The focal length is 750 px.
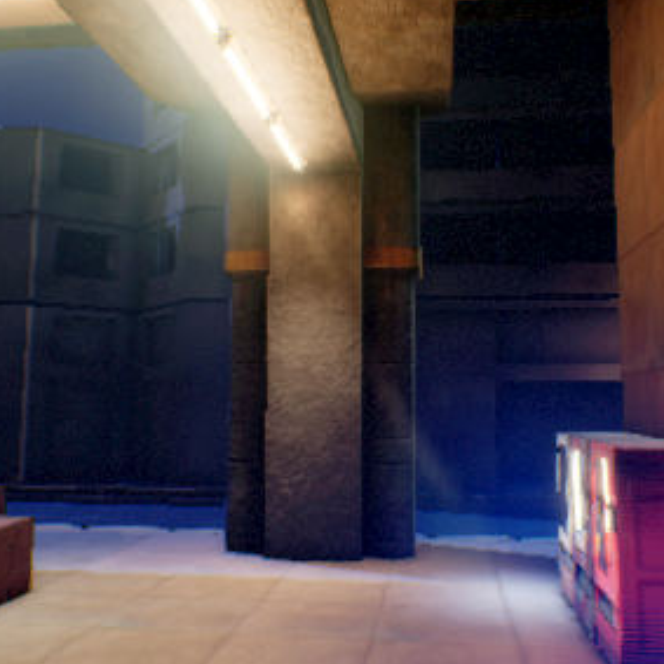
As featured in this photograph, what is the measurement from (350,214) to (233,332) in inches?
109

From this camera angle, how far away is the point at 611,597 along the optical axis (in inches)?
273

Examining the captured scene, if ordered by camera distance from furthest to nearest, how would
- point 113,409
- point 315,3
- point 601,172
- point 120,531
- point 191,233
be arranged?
point 113,409
point 191,233
point 601,172
point 120,531
point 315,3

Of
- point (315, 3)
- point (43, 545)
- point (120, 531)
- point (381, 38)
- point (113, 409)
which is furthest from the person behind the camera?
point (113, 409)

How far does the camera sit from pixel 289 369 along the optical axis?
11947mm

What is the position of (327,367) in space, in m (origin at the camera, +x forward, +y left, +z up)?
(11.86, 0.06, -0.54)

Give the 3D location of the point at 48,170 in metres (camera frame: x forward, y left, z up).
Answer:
(25.50, 9.62, 5.53)

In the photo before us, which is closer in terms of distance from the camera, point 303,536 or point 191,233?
point 303,536

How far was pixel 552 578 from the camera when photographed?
10.5 metres

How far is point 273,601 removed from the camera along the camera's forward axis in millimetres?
9264

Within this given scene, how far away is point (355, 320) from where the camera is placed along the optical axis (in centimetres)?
1186

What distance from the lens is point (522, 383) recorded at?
84.3ft

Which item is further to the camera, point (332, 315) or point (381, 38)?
point (332, 315)

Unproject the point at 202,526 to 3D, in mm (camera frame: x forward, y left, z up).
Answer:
(17025, 2874, -4334)

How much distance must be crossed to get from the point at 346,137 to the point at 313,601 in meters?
6.27

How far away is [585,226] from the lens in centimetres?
2318

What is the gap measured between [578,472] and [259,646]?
410cm

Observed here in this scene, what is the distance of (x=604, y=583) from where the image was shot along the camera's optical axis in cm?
722

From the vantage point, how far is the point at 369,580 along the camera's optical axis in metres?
10.3

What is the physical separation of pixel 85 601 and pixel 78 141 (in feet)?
67.2

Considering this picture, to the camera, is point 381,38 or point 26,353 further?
point 26,353

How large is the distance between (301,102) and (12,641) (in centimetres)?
689

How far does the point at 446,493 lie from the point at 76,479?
39.9 ft
